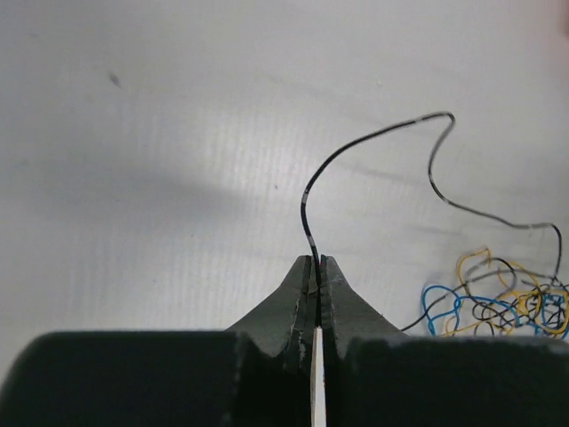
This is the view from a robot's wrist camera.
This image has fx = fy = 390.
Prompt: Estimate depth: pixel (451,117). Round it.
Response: Looks like 0.24 m.

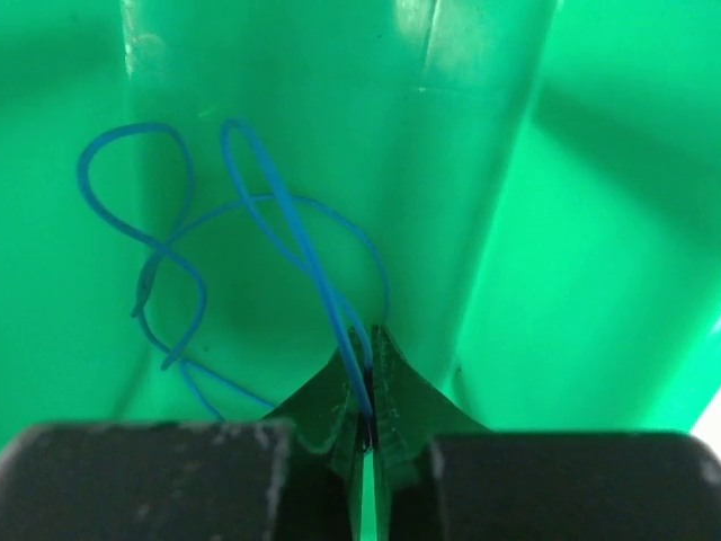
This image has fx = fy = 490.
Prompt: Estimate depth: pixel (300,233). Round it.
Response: Looks like 0.14 m.

